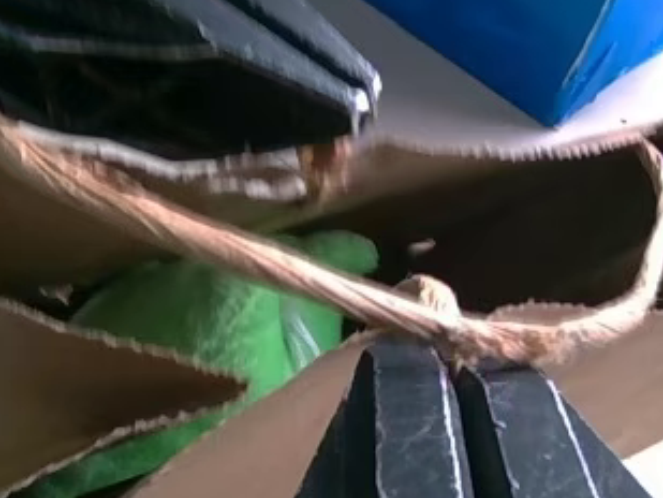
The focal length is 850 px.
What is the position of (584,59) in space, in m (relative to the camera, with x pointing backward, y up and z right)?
(-0.404, 0.091, 0.122)

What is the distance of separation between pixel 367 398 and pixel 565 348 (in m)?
0.029

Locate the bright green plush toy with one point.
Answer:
(200, 342)

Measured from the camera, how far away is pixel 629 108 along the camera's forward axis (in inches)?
17.98

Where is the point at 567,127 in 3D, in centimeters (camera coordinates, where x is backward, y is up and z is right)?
(-43.6, 6.3, 12.3)

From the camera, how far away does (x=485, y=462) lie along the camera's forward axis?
70 mm

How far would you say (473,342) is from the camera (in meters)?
0.087

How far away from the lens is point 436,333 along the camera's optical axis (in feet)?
0.289

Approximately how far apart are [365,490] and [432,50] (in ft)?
1.361

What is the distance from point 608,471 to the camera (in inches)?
2.68

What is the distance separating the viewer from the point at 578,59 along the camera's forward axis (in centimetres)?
40.2

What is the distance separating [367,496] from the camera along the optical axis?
6.5 centimetres

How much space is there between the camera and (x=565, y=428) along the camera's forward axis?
0.072m
